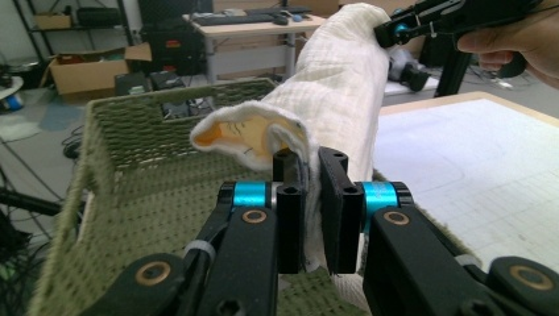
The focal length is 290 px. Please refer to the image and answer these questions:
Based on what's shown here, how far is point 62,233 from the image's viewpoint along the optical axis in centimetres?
20.3

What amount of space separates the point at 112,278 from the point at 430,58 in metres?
3.355

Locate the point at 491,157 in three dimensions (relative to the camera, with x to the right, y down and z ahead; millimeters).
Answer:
(375, 1, 500)

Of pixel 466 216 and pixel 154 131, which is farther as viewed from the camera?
pixel 154 131

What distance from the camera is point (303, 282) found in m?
0.291

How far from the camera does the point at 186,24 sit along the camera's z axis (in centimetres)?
248.3

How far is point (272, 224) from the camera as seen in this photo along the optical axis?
6.7 cm

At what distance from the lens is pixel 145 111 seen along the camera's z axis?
0.406m

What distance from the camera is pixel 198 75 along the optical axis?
2724 millimetres

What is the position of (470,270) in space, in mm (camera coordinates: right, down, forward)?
(40, 24, 59)

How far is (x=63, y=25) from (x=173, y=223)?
284.5 centimetres

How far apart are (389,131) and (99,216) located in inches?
20.02

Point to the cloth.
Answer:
[330,99]

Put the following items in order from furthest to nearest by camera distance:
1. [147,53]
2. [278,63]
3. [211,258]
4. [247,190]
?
[147,53] > [278,63] > [247,190] > [211,258]

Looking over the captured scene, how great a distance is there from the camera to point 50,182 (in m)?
1.460

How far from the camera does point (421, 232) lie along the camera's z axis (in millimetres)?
64

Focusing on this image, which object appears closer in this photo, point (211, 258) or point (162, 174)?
point (211, 258)

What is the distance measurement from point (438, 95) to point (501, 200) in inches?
52.09
